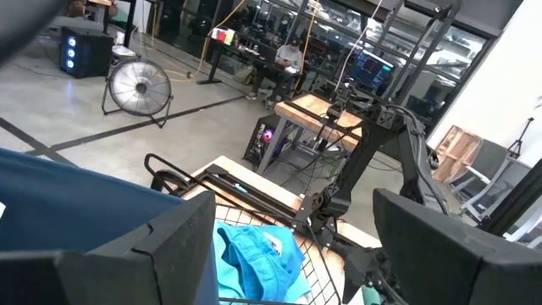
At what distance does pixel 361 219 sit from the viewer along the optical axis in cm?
284.7

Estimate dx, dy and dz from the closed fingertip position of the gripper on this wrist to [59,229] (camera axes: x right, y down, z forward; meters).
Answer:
(-0.256, 0.066, 0.203)

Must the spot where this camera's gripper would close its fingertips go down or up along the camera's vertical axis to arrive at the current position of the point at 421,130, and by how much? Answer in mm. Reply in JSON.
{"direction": "up", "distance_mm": 71}

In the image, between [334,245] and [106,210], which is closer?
[106,210]

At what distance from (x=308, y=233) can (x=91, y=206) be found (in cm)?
61.0

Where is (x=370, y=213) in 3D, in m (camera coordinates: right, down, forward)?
(1.075, 0.635, 3.009)

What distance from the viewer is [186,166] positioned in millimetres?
2485

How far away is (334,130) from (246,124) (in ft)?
6.671

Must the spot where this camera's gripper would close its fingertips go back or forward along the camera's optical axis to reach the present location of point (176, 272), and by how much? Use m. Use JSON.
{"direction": "back", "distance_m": 0.038}

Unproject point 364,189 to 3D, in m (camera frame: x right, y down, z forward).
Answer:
(1.163, 0.431, 3.470)

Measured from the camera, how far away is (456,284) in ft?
0.216

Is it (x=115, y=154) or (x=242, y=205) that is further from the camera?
(x=115, y=154)

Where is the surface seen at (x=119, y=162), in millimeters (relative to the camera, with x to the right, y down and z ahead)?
(-1224, 55, 2180)

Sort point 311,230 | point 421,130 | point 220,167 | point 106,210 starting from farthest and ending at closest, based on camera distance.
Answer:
point 220,167 → point 311,230 → point 421,130 → point 106,210

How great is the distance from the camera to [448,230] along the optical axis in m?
0.071

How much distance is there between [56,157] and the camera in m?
1.966

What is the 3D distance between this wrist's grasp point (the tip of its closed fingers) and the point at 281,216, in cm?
71.0

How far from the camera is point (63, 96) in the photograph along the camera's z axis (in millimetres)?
2713

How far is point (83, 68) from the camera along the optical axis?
3158 millimetres

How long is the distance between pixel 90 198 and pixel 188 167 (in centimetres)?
224.4

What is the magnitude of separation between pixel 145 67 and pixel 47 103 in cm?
92.7

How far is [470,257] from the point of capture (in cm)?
6.1

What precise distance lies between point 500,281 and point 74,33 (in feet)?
12.738

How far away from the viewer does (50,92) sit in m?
2.687

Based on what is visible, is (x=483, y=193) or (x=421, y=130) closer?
(x=421, y=130)

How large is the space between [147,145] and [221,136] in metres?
0.924

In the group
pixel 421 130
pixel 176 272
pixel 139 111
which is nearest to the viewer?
pixel 176 272
